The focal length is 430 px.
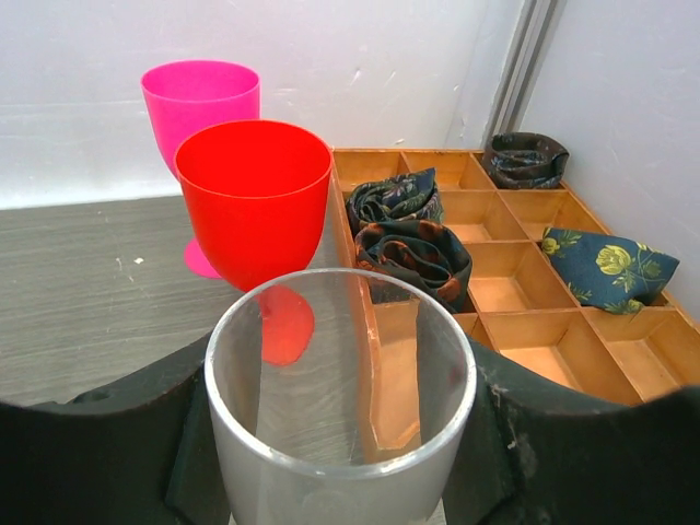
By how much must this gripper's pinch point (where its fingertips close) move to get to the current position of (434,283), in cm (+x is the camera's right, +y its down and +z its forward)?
(7.0, -0.6, 17.5)

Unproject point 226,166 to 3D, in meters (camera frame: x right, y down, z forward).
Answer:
(-0.072, -0.062, 0.265)

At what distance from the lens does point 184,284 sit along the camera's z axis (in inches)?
15.04

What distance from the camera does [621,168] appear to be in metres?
0.401

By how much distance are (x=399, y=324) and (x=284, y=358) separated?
38mm

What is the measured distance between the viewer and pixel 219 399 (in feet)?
0.279

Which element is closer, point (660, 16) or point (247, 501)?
point (247, 501)

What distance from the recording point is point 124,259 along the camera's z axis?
40.0 cm

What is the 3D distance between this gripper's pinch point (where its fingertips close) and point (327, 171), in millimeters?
103

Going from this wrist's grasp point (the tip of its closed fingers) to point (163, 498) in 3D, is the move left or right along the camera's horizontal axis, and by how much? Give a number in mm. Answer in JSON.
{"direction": "left", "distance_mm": 29}

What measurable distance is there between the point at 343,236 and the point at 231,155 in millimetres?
140

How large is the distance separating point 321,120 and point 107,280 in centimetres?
28.4

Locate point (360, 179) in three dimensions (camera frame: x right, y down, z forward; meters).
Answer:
(0.019, -0.104, 0.511)

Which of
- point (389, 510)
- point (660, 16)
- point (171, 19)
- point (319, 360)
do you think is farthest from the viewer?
point (171, 19)

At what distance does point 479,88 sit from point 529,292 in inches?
10.95

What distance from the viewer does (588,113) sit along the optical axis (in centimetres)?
43.0

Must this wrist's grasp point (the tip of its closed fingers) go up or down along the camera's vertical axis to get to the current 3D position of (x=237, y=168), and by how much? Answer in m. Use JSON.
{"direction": "up", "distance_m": 0.080}

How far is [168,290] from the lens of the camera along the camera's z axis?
37.6 cm

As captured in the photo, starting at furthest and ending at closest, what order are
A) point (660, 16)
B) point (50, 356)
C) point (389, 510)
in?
point (660, 16)
point (50, 356)
point (389, 510)

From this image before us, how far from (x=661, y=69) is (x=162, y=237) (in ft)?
1.545

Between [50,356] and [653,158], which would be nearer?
[50,356]

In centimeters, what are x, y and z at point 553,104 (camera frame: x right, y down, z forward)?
(23.4, -18.2, 47.6)

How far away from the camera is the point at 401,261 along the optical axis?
0.354 meters

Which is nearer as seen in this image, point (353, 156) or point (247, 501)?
point (247, 501)

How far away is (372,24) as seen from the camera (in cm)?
44.3

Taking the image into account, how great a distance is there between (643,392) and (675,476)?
0.353m

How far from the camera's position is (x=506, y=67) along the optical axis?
506mm
